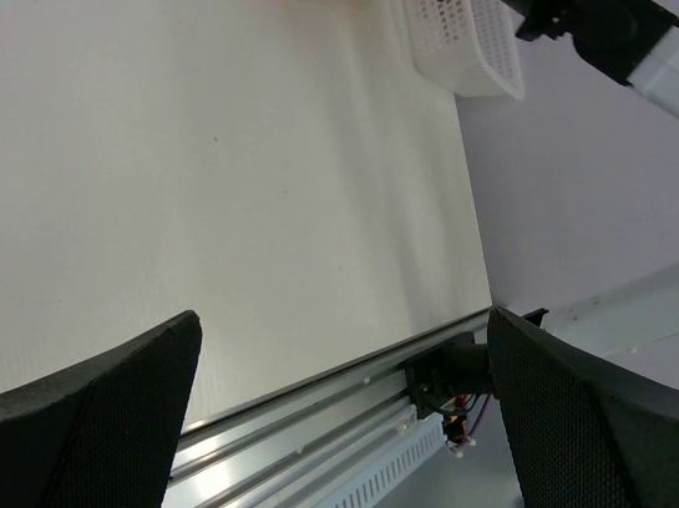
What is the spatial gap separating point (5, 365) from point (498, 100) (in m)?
0.843

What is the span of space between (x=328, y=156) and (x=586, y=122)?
1.694 feet

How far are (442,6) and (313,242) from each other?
1.397ft

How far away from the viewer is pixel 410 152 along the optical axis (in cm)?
66.6

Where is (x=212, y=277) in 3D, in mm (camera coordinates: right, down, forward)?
(-94, 17, 362)

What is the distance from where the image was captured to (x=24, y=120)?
0.900ft

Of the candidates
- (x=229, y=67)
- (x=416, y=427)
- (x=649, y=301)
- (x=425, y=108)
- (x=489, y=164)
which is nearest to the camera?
(x=229, y=67)

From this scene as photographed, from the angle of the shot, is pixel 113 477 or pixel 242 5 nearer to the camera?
pixel 113 477

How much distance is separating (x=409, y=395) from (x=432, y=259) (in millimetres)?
196

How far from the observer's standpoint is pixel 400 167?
2.083 ft

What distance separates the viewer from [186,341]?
136 mm

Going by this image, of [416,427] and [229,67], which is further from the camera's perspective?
[416,427]

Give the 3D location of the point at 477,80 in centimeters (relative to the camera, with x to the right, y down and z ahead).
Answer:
(21.2, -26.6, 74.5)

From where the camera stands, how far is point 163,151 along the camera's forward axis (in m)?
0.345

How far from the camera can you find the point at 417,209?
65.6 cm

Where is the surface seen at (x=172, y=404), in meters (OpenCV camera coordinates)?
(-0.043, 0.039, 0.125)

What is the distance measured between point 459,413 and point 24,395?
61.5 centimetres

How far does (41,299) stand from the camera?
266 mm

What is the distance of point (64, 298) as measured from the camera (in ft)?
0.904

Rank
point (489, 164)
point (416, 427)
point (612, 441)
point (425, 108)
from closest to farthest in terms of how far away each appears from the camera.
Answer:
point (612, 441), point (416, 427), point (425, 108), point (489, 164)

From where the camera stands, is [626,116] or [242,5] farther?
[626,116]

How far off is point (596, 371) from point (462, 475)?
61.1cm

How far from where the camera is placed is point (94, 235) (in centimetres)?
29.5
